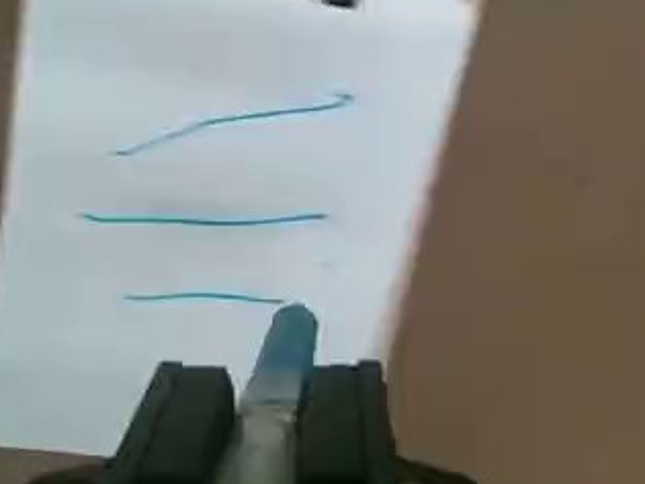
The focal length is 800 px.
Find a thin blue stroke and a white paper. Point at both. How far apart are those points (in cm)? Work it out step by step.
Thin blue stroke: pixel (342, 101), depth ≈ 41.0 cm
White paper: pixel (134, 52), depth ≈ 38.9 cm
Offset across the image ≈ 10.5 cm
Depth offset = 41.0 − 38.9 = 2.1 cm
Total distance = √(offset across the image² + depth offset²) = √(10.5² + 2.1²) = 10.7 cm
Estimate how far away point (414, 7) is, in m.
0.399
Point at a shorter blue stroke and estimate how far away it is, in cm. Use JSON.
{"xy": [183, 296], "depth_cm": 43.3}
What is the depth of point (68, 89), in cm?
39.1
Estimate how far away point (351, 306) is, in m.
0.449
